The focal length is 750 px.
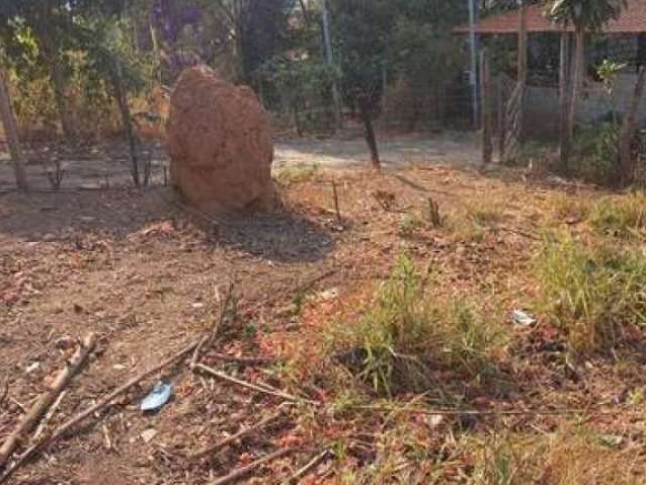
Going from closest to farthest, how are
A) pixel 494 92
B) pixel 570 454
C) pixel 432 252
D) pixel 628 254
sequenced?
pixel 570 454 → pixel 628 254 → pixel 432 252 → pixel 494 92

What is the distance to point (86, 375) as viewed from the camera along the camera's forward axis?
12.4ft

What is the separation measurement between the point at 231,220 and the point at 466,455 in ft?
11.6

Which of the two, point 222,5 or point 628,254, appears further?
point 222,5

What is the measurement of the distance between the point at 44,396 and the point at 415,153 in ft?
32.5

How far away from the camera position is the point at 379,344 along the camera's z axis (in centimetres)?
360

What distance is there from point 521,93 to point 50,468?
8.81m

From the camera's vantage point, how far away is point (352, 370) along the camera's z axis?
141 inches

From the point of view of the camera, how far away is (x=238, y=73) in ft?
58.5

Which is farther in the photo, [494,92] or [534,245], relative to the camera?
[494,92]

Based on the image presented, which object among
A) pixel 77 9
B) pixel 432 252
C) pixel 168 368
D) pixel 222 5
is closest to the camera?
pixel 168 368

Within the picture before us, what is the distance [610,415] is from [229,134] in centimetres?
381

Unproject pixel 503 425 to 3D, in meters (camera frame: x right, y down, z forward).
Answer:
(0.79, 0.80, 3.26)

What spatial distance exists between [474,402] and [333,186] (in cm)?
351

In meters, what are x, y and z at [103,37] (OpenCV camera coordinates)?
(-3.39, -3.16, 11.53)

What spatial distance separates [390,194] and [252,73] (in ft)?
36.8

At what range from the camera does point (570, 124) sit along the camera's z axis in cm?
930

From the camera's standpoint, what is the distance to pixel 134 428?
336cm

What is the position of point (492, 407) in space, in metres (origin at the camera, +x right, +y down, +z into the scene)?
(0.78, 0.76, 3.42)

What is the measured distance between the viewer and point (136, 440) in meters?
3.28

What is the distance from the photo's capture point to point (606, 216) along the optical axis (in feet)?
19.5

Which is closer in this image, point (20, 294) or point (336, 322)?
point (336, 322)

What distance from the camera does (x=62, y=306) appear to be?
15.0ft
